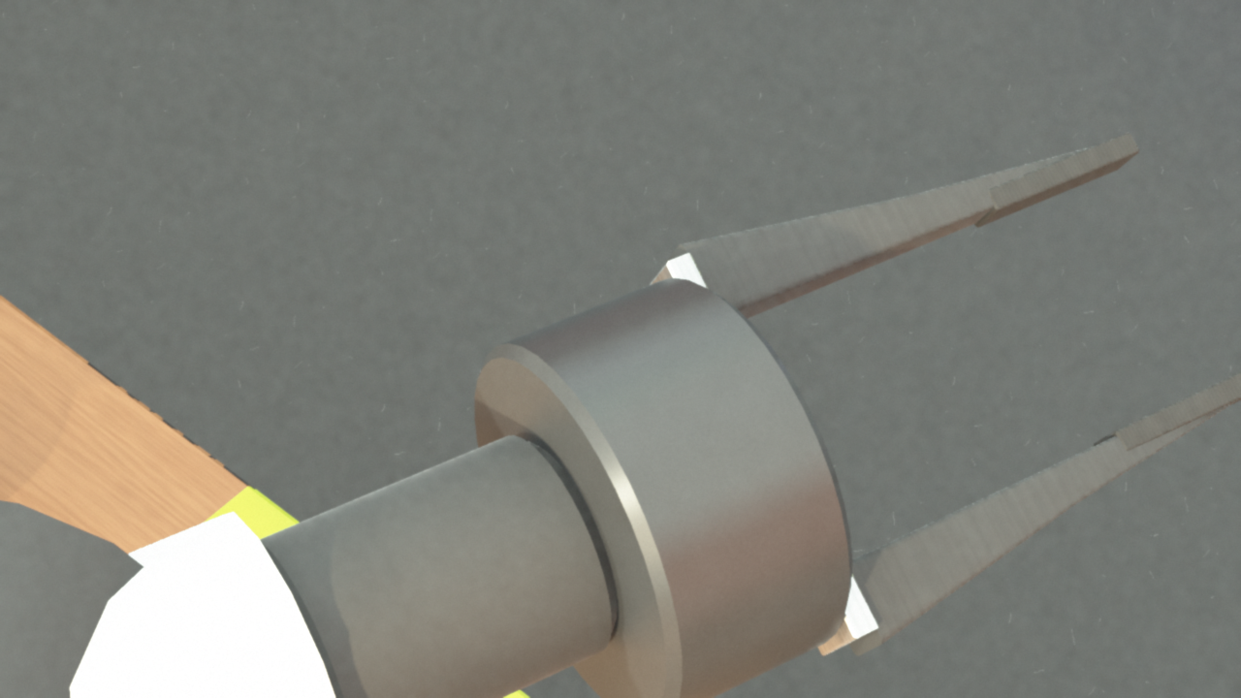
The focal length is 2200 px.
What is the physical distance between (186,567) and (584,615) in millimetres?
76

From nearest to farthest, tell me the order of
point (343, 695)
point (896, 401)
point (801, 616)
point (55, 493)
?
point (343, 695)
point (801, 616)
point (55, 493)
point (896, 401)

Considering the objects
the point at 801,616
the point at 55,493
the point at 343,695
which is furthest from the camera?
the point at 55,493

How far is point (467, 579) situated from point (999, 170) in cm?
150.2

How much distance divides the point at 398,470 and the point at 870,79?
0.58m

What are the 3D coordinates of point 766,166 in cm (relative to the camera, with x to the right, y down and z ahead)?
(12.3, -15.4, 185.2)

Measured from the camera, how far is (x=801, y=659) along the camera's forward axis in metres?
1.53

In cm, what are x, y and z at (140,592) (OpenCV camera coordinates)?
(-8.5, 4.3, 39.0)

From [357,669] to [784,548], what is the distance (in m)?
0.08

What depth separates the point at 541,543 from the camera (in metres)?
0.41

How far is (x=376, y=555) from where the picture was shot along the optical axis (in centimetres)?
40.7

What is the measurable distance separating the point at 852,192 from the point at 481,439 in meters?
1.40

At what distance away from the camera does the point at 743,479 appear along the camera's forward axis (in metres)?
0.41

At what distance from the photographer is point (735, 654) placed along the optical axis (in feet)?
1.38

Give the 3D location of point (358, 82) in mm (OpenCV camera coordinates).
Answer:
(-227, -230, 1905)

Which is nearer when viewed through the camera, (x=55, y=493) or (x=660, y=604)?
(x=660, y=604)

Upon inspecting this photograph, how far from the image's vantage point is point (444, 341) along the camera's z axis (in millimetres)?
1714

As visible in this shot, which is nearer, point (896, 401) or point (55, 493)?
point (55, 493)

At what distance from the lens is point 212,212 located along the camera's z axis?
179.8 cm

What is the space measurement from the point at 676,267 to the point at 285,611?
11.5 cm

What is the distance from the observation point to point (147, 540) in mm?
679

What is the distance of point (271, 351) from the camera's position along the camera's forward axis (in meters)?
1.70
